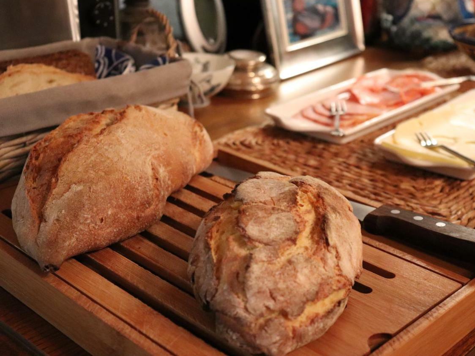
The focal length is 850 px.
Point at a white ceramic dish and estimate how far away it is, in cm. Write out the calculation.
Position in the image: (357, 130)
Endpoints: (274, 122), (456, 89)
Size in pixels = √((456 - 274)² + (122 - 89)²) = 185 px
Real size ≈ 23.0 cm
Distance from the camera = focal length × real size / size in pixels = 850 × 23.0 / 185 = 105.7 cm
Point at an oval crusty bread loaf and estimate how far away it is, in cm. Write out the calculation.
Position in the image: (104, 178)
Endpoints: (16, 232), (199, 123)
Size in pixels = √((199 - 16)² + (232 - 123)²) = 213 px
Real size ≈ 19.3 cm
Distance from the camera = focal length × real size / size in pixels = 850 × 19.3 / 213 = 77.0 cm
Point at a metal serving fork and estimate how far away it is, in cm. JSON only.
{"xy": [435, 83], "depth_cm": 112.7}
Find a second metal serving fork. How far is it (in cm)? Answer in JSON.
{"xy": [434, 144], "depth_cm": 92.8}
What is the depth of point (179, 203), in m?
0.838
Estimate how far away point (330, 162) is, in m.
0.961
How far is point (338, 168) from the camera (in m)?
0.945
